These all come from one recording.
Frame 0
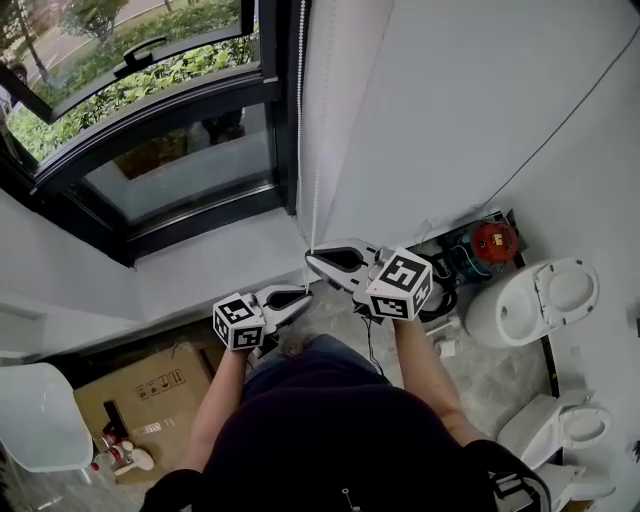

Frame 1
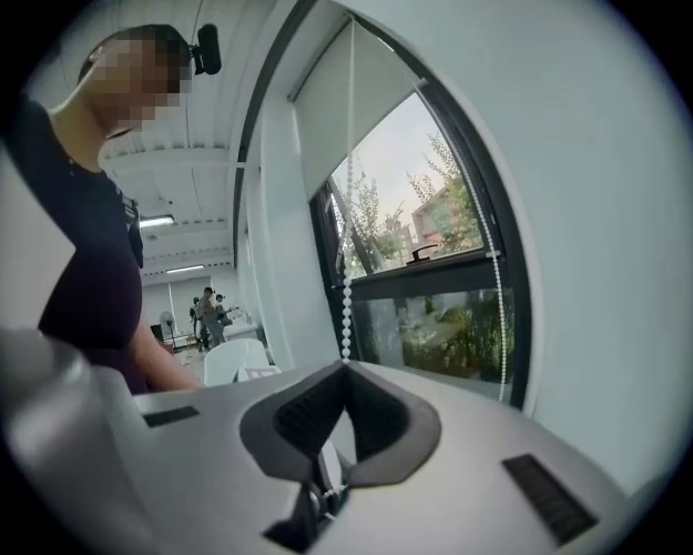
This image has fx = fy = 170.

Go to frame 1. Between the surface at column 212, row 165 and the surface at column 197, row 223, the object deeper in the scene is the surface at column 197, row 223.
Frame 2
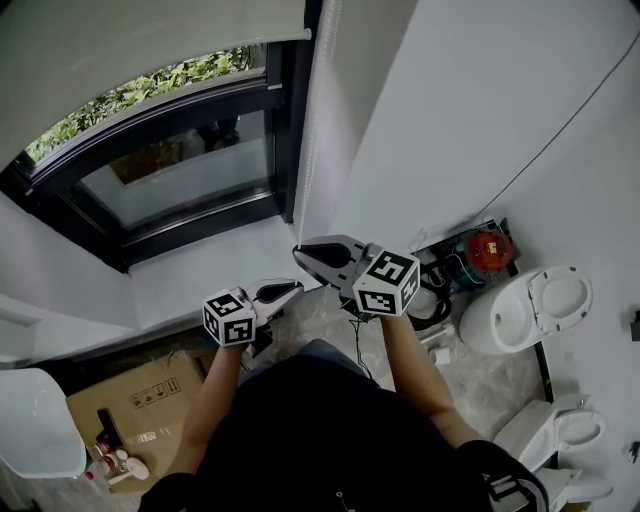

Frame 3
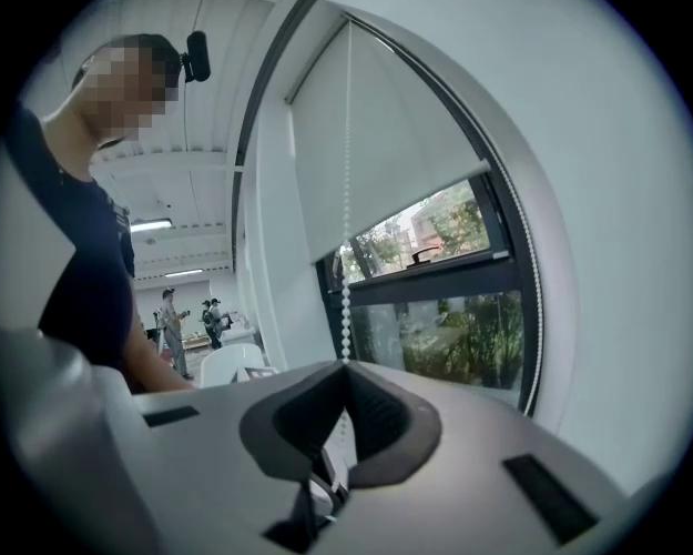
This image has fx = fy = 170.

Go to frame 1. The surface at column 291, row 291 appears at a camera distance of 74.4 centimetres.
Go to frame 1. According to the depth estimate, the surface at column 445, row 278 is 42.0 centimetres from the camera.
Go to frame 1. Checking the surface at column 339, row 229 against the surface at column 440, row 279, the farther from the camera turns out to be the surface at column 339, row 229.
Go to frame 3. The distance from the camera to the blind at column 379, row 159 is 43.0 centimetres.
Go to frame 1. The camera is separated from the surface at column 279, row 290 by 71.7 centimetres.
